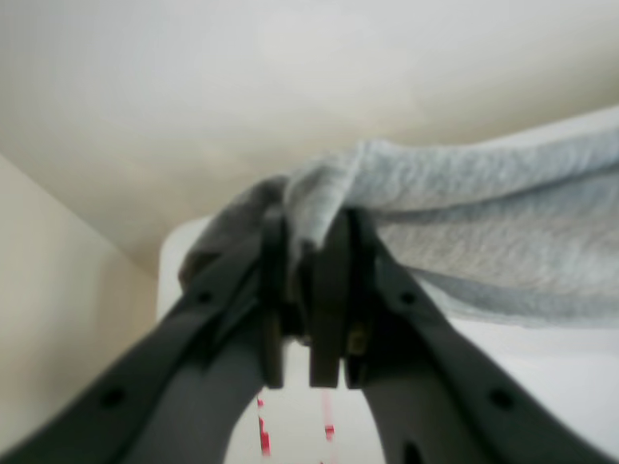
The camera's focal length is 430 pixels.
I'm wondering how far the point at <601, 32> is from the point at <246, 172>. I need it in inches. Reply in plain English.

Approximately 18.6 inches.

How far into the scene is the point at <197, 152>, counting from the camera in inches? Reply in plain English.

Roughly 24.4 inches.

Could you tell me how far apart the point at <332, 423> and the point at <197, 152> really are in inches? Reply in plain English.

Approximately 15.8 inches.

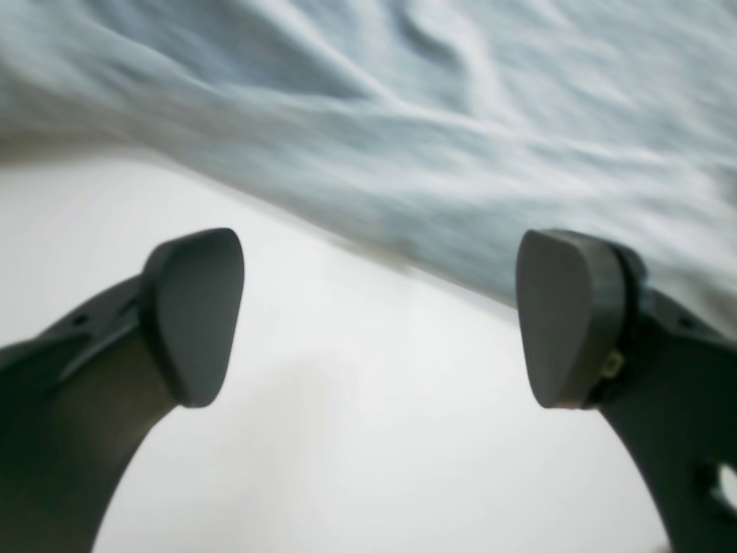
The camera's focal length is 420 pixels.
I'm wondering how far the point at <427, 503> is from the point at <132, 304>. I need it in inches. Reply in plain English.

Approximately 5.7 inches.

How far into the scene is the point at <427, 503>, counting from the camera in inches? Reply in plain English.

Roughly 6.7 inches.

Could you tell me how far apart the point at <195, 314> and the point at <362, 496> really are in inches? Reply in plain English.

Approximately 5.0 inches.

